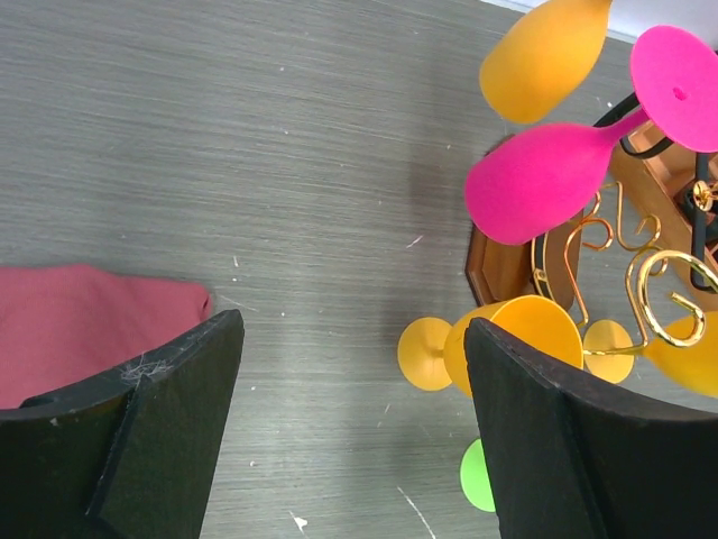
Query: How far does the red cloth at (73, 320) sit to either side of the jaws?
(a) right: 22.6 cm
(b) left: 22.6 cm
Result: (b)
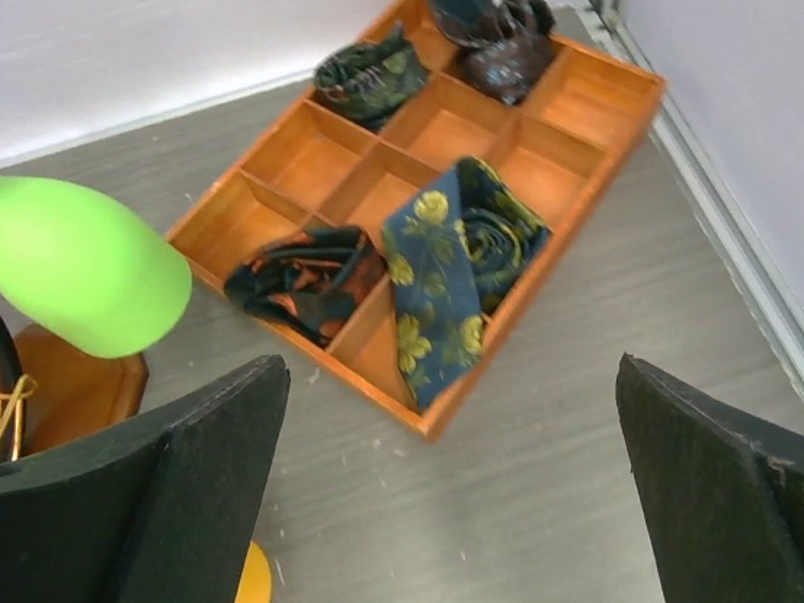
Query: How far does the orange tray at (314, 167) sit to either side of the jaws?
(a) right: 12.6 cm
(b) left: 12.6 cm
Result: (b)
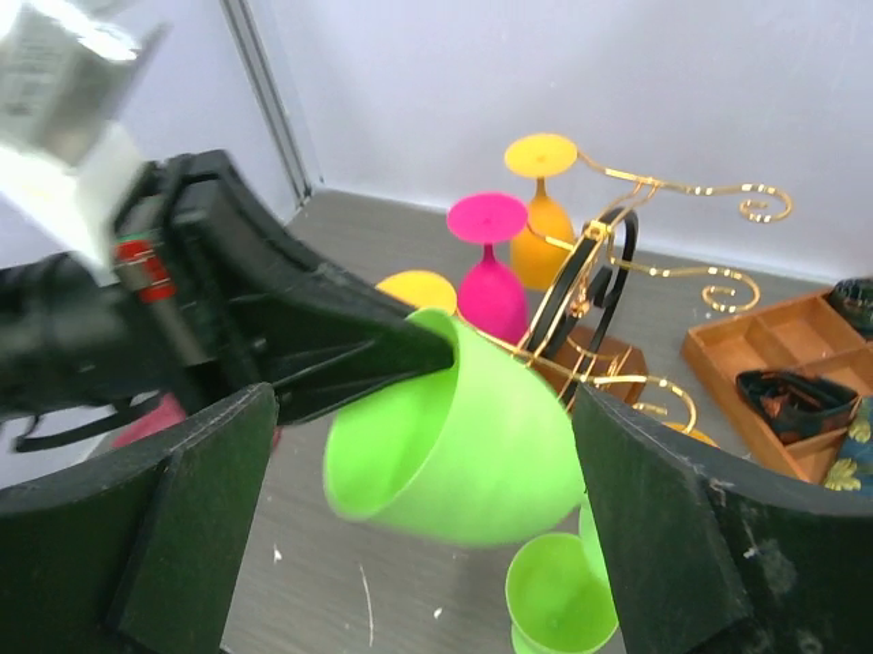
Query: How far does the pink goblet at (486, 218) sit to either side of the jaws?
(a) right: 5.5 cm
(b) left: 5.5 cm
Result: (a)
